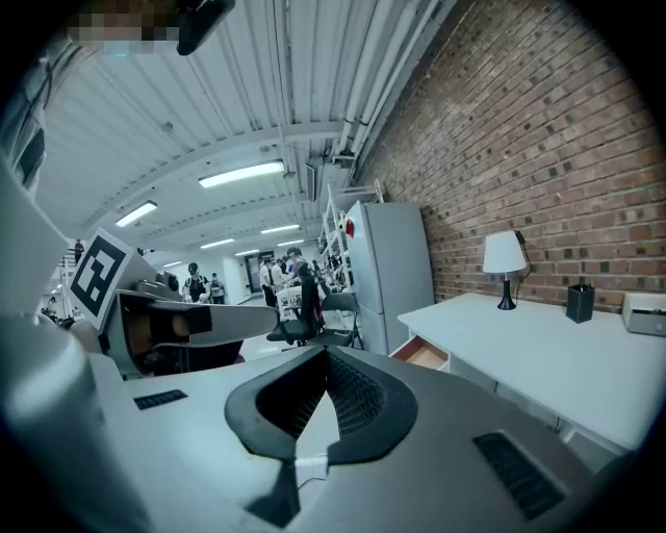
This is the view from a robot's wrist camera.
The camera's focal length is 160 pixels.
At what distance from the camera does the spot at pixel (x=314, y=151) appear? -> ~207.7 centimeters
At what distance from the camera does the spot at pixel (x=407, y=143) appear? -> ~110.3 centimeters
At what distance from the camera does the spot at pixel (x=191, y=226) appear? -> ~308.0 centimeters
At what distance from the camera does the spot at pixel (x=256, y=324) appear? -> ~12.4 centimeters
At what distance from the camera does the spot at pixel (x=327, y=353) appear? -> ~9.9 centimeters
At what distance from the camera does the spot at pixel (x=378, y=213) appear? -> ~109.3 centimeters
